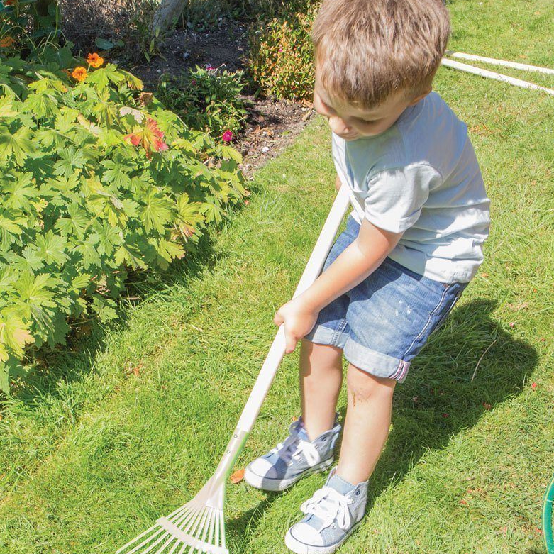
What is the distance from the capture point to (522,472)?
221 cm

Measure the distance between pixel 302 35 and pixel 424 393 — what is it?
2901 millimetres

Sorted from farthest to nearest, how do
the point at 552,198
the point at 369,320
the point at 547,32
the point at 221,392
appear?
the point at 547,32
the point at 552,198
the point at 221,392
the point at 369,320

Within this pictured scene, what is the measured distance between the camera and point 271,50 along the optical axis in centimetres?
429

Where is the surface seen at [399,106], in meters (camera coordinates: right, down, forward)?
(0.25, -0.35, 1.38)

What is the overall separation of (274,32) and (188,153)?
1.69m

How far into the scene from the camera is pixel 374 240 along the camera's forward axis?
1553 millimetres

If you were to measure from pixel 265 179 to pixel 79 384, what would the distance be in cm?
161

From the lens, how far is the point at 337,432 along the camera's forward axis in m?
2.23

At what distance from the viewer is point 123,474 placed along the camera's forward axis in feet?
7.33

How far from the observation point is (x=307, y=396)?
2.12 metres

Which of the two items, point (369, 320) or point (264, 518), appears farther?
point (264, 518)

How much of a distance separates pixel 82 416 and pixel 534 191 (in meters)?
2.49

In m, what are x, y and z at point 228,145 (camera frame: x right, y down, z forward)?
(-0.26, -0.70, 3.55)

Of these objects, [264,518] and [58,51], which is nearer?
[264,518]

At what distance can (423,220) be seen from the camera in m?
1.70

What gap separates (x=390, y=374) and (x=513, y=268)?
4.78 feet

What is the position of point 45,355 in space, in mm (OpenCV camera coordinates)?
(-903, 307, 2608)

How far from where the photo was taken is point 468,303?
9.36ft

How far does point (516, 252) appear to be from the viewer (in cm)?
305

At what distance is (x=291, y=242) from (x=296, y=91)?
1636 millimetres

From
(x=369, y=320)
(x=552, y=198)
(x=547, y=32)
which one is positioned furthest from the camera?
(x=547, y=32)

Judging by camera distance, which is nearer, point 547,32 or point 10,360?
point 10,360
